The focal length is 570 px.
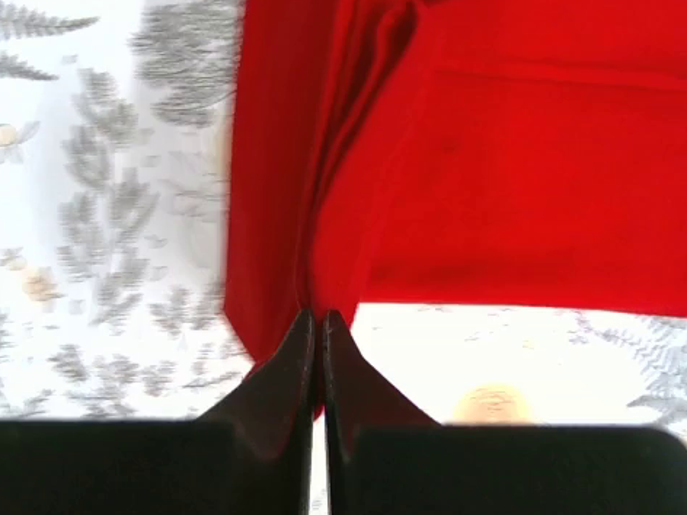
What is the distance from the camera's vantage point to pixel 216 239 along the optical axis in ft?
0.80

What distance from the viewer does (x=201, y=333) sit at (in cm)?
25.3

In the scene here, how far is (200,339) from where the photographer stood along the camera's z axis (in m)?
0.25

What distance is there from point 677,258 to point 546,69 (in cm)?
11.2

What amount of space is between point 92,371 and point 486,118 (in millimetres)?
203

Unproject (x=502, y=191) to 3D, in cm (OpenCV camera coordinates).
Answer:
(6.9, -2.9, 25.1)

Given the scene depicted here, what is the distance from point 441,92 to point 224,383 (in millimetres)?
159

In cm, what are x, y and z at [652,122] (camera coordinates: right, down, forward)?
(13.8, -6.0, 25.8)

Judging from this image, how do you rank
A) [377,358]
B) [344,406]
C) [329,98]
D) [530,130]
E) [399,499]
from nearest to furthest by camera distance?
[399,499], [344,406], [329,98], [530,130], [377,358]

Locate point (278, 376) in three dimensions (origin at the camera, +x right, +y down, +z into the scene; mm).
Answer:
(-11, 20, 98)

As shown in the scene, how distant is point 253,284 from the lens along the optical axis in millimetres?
199

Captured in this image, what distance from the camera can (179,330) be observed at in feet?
0.82

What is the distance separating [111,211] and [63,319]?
0.170 ft

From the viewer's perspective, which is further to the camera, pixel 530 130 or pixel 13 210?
pixel 530 130

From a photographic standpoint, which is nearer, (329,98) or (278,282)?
(329,98)

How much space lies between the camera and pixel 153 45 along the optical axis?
0.728 ft

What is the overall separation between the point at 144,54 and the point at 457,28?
0.12m

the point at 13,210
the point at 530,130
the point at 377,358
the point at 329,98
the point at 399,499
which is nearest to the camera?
the point at 399,499

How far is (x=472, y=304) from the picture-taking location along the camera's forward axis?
0.881 ft

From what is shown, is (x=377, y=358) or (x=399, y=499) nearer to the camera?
(x=399, y=499)

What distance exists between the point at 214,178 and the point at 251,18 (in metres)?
0.07

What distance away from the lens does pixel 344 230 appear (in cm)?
15.6

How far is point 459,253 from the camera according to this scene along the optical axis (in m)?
0.25
